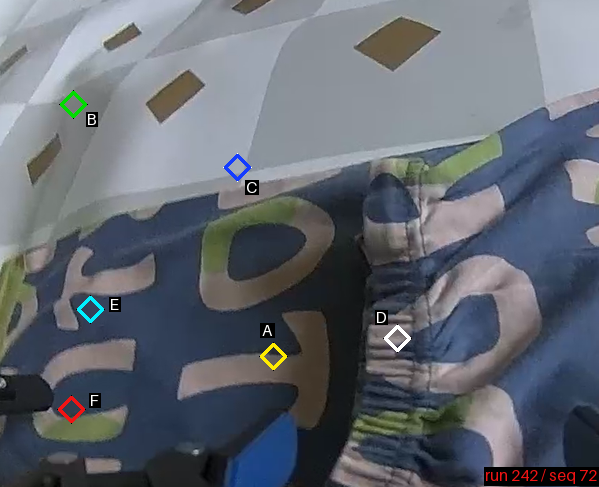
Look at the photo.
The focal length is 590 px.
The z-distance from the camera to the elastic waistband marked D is 204 millimetres.
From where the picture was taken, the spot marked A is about 252 millimetres away.
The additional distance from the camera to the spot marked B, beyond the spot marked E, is 221 millimetres.
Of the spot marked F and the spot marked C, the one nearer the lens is the spot marked F.
